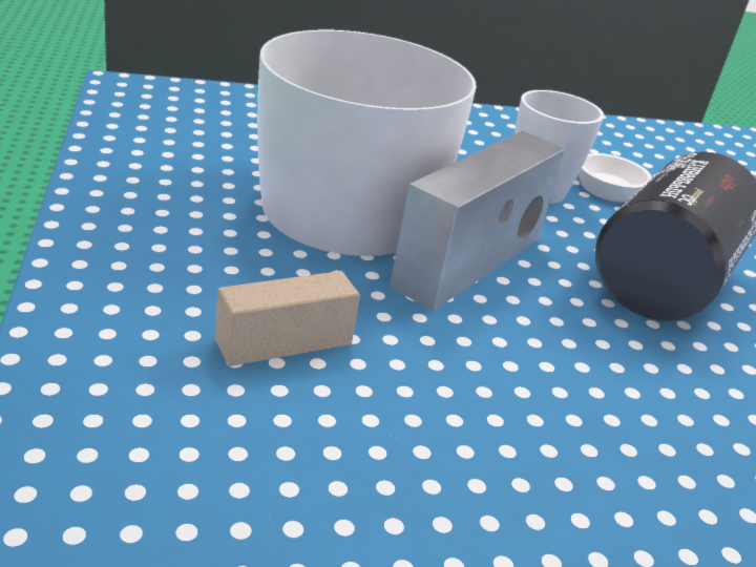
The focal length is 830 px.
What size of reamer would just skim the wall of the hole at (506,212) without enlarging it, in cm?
~1.6 centimeters
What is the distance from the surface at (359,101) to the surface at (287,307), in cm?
~22.6 centimeters
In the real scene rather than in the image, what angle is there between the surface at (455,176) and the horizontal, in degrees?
~0 deg
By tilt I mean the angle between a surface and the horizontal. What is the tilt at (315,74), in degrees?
~87 deg
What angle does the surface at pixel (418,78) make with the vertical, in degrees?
~2 deg
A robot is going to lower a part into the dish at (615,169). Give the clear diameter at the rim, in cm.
~5.0 centimeters
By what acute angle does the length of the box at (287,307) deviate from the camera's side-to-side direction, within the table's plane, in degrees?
~26 deg
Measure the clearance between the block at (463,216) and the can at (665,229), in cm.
~4.5 centimeters
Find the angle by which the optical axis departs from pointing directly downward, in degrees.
~57 deg
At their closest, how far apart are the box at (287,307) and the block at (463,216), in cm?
~5.0 centimeters
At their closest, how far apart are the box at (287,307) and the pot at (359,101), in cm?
~6.4 centimeters
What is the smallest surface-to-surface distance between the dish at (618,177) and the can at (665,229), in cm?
~4.2 centimeters
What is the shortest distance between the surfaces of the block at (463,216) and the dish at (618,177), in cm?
~9.3 centimeters
